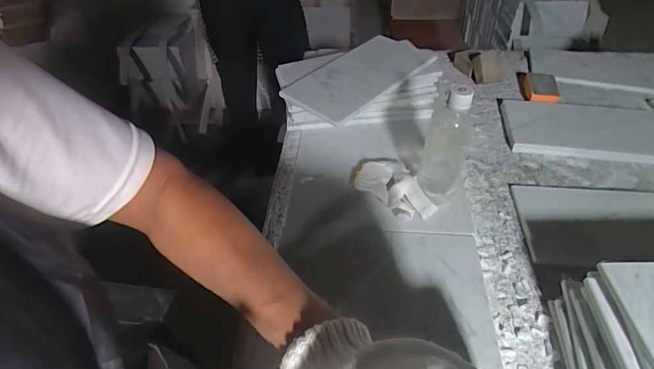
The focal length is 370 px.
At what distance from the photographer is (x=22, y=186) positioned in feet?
0.689

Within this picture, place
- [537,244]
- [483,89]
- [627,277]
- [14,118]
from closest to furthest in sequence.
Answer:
[14,118] → [627,277] → [537,244] → [483,89]

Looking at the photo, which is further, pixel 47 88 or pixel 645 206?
pixel 645 206

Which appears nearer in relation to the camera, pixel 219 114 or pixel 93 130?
pixel 93 130

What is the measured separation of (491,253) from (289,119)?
0.453m

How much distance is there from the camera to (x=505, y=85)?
89.1cm

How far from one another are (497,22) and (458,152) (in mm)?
1659

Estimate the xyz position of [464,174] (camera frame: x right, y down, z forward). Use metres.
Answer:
(0.252, -0.017, 0.684)

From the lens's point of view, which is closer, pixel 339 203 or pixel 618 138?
pixel 339 203

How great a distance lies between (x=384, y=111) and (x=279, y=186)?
0.925 ft

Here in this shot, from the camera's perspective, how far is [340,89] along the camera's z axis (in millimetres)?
708

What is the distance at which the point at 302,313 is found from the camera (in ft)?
0.776

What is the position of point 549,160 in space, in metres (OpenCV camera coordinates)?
(0.424, -0.046, 0.711)

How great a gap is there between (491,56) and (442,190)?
1.660 feet

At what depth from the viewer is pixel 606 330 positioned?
0.422 m

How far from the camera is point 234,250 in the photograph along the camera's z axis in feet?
0.899

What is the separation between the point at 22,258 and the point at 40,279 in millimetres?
14

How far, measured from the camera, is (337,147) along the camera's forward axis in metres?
0.742

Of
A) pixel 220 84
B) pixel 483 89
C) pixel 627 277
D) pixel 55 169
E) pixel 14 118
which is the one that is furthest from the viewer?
pixel 220 84

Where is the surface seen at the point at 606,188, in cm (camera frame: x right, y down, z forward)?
(49.9, 0.7, 66.5)

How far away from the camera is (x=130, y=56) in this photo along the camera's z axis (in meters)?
1.806

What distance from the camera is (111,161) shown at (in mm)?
253

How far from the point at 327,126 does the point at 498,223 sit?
371mm
